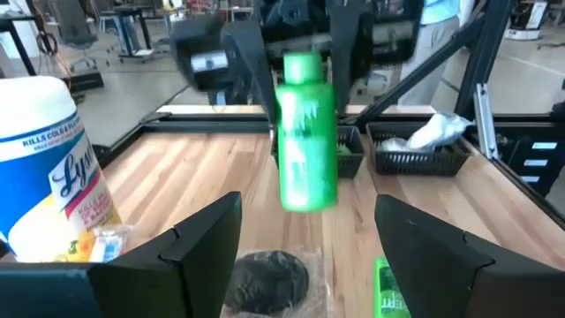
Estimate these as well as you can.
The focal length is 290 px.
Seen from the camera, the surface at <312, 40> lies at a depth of 8.7in.
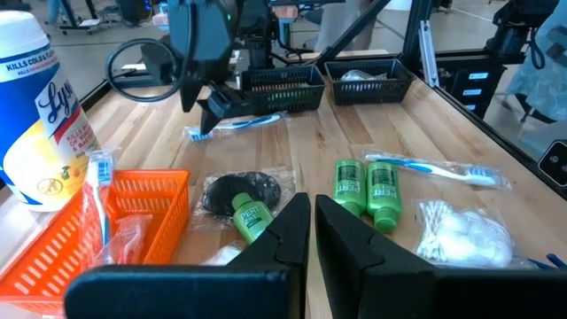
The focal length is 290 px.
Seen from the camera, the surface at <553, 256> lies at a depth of 10.1in.
